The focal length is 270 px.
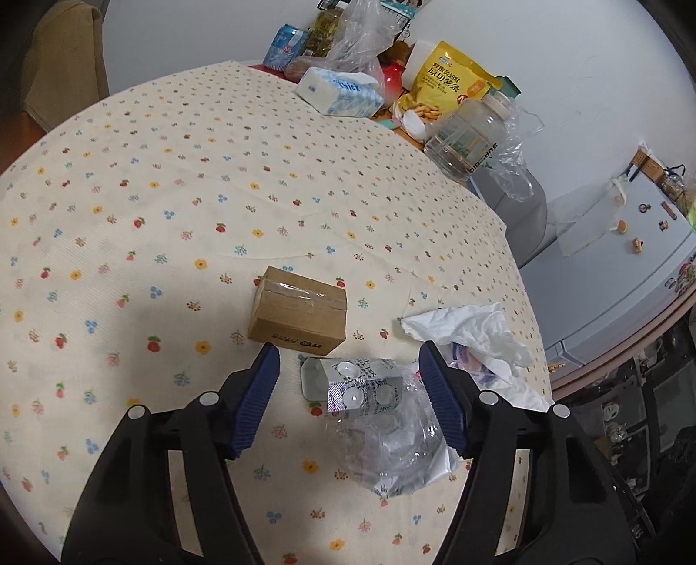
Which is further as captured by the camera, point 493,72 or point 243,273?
point 493,72

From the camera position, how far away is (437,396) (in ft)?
0.295

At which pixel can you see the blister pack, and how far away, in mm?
[363,387], 117 mm

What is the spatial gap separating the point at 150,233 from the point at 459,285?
0.284 meters

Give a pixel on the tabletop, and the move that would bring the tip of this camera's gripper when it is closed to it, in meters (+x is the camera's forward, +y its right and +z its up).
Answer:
(174,196), offset (0.022, -0.121, 0.093)

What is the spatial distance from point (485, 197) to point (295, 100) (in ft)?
2.629

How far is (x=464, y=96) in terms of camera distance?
0.549 meters

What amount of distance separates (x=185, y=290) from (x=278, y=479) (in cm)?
10.9

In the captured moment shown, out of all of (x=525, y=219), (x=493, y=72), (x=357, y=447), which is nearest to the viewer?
(x=357, y=447)

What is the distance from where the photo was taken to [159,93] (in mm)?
205

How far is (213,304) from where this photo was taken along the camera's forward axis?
0.132 meters

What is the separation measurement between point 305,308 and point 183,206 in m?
0.113

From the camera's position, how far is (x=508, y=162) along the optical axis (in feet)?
1.641

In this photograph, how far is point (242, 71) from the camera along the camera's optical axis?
0.349 m

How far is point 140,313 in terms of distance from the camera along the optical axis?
0.345ft

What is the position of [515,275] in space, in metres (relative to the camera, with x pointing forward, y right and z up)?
(0.417, 0.305, 0.006)

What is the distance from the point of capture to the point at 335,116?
38.9 cm

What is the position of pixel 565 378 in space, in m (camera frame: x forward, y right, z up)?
(1.054, 1.233, -0.566)

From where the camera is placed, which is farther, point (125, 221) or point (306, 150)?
point (306, 150)
